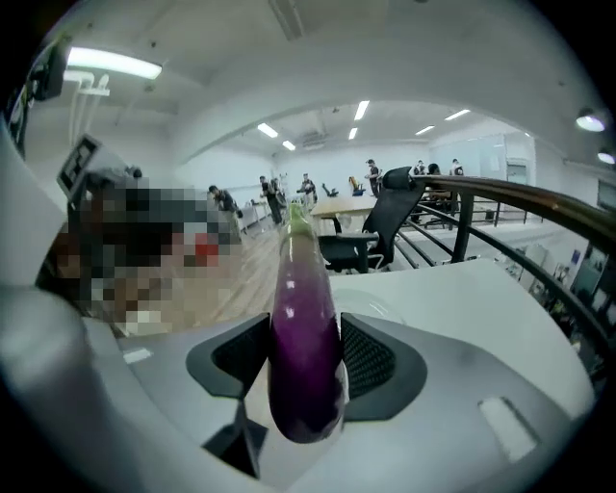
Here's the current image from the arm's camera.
Input: Is the distance from the camera to pixel (363,256) greater than the distance to pixel (211,168)? Answer yes or no.
Output: No.
Input: depth of the long purple eggplant
Output: Estimated at 8 cm.
